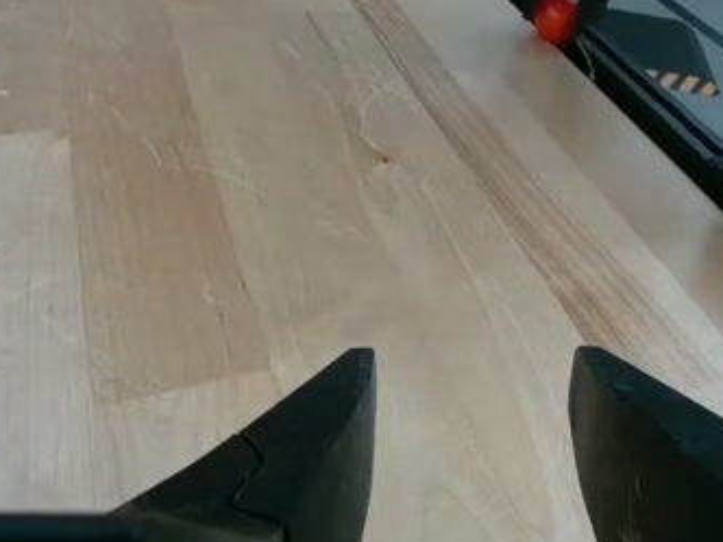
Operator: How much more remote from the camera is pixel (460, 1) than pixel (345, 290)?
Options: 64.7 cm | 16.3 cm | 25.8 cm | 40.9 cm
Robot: 16.3 cm
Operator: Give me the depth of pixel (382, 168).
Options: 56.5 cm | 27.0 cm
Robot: 27.0 cm
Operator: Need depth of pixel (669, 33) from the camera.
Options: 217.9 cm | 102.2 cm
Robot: 217.9 cm
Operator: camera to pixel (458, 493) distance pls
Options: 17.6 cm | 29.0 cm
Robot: 17.6 cm
